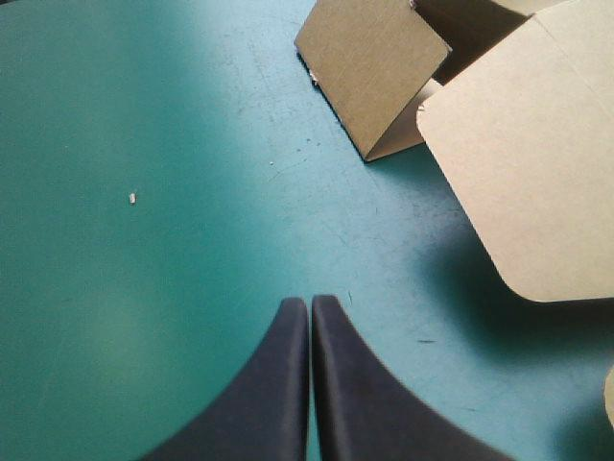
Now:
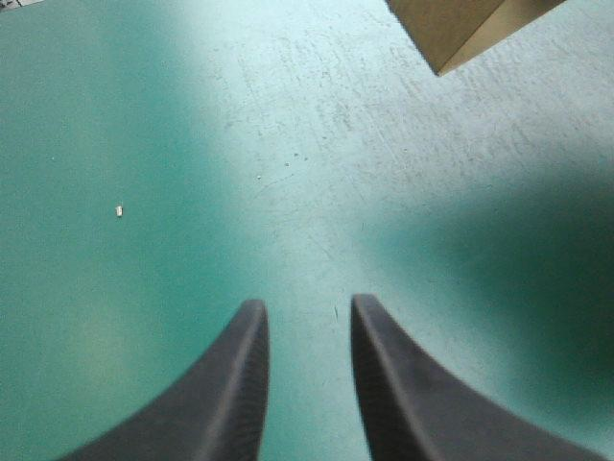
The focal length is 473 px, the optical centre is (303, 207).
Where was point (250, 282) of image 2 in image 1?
[264, 268]
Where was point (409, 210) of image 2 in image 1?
[423, 195]
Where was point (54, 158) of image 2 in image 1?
[67, 147]
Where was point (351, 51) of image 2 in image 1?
hidden
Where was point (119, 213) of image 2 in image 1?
[132, 201]
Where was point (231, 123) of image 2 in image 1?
[243, 109]
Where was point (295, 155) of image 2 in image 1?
[308, 140]
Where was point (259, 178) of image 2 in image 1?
[271, 164]
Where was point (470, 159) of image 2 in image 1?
hidden
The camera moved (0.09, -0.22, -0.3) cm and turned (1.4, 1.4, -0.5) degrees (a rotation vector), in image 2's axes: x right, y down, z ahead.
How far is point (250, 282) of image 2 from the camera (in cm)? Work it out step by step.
In image 1: (264, 268)
Lens distortion: small
Corrected for the turn = (264, 268) rotated by (-1.4, -1.4, 0.5) degrees = (252, 280)
Shift in x = 252 - 250 = 2 px, too small to triangulate
Depth by eye ≈ 32.2 cm
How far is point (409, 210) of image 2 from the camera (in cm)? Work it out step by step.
In image 1: (423, 195)
Lens distortion: small
Corrected for the turn = (423, 195) rotated by (-1.4, -1.4, 0.5) degrees = (411, 208)
Shift in x = 411 - 409 = 2 px, too small to triangulate
Depth by eye ≈ 34.4 cm
